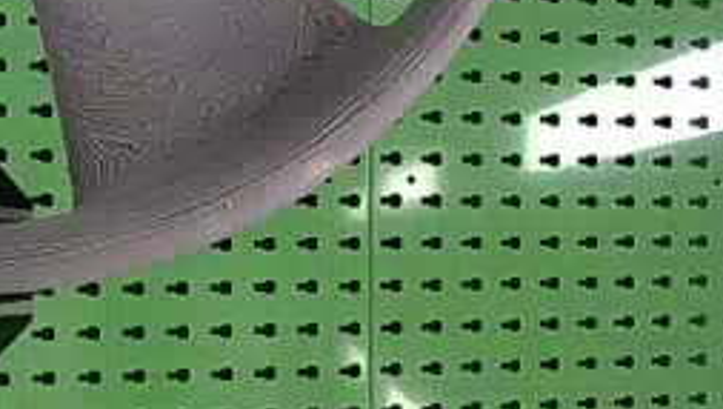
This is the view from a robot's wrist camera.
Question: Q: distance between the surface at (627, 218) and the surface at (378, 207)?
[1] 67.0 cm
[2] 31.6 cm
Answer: 2

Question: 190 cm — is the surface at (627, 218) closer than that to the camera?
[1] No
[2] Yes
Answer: 2

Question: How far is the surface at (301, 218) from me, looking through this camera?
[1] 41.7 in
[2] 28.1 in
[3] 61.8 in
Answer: 2

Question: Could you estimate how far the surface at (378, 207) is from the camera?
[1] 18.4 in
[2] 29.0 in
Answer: 2

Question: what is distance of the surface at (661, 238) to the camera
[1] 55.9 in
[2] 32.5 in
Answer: 2

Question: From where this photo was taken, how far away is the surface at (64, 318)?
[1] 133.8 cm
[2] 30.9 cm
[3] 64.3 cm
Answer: 3

